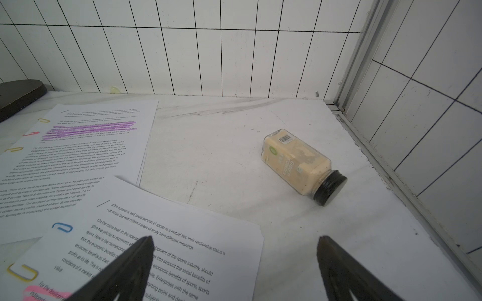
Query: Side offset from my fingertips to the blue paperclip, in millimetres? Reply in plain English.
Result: 191 mm left to line up with the blue paperclip.
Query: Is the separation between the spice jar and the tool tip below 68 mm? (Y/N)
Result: N
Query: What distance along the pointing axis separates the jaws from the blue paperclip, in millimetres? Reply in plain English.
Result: Approximately 67 mm.
